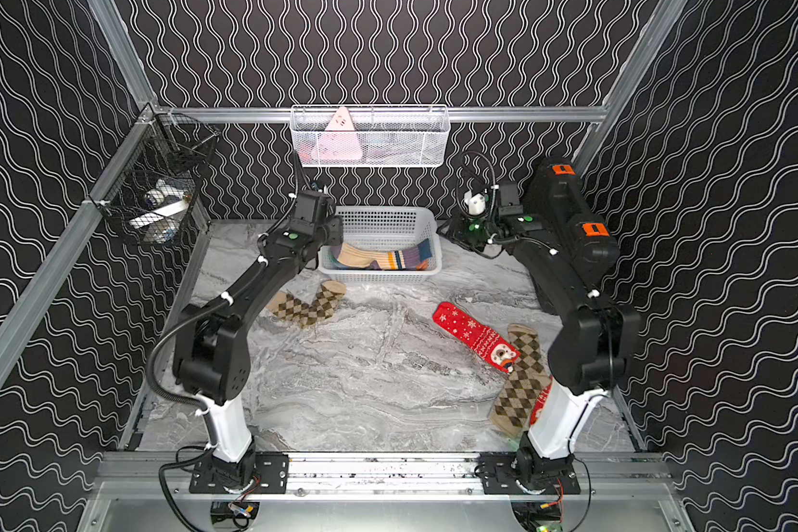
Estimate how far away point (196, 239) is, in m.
1.237
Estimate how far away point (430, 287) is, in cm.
106.4
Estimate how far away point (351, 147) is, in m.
0.894
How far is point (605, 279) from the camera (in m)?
0.967
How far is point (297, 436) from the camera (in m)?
0.812
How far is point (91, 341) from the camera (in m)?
0.753
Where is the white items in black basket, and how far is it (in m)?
(161, 220), 0.744 m
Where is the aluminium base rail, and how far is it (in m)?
(328, 473), 0.772 m
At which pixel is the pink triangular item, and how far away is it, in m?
(340, 141), 0.878 m
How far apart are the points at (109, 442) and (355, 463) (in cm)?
55.0
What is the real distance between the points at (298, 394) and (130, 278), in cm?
49.4
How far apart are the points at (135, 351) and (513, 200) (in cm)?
93.6
